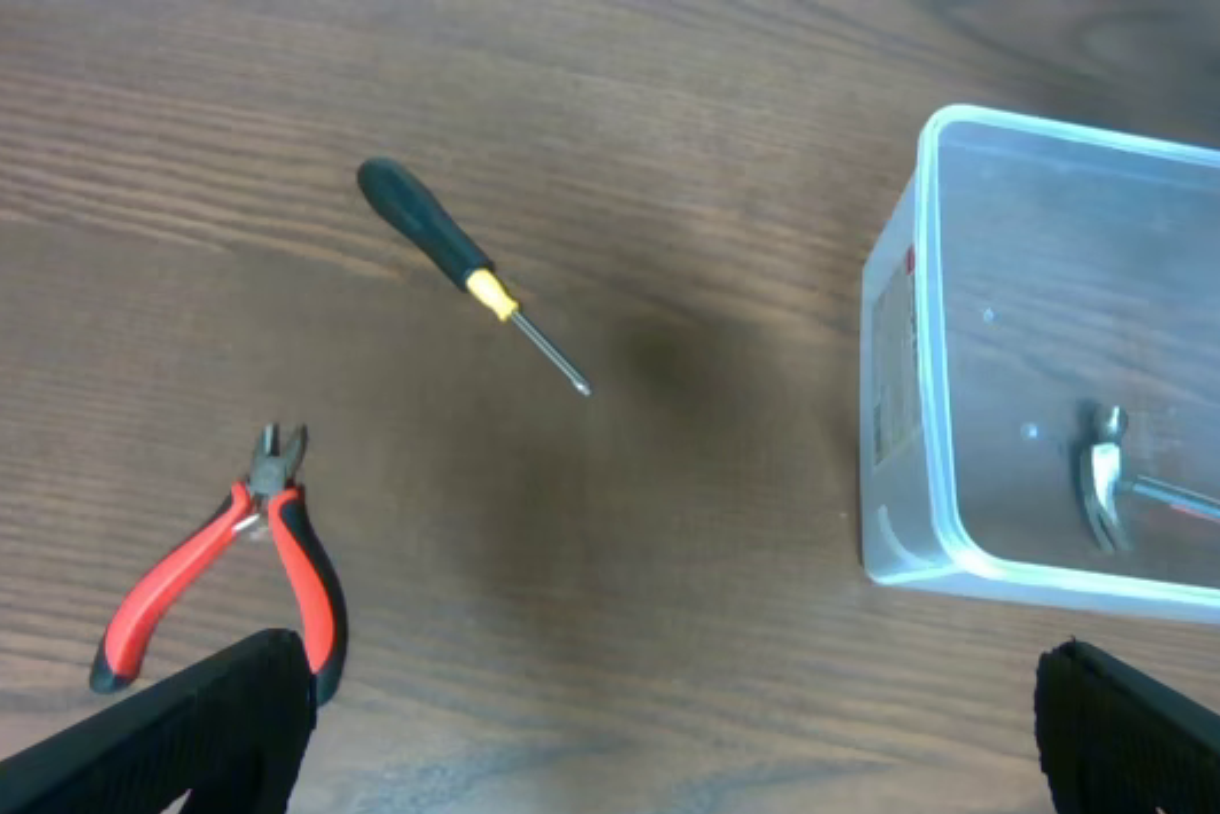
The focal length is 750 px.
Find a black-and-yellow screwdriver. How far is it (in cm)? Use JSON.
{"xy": [393, 191], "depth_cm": 34.4}
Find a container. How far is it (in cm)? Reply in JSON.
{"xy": [1108, 267], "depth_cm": 38.5}
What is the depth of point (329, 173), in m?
0.353
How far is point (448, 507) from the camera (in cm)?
30.4
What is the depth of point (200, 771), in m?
0.076
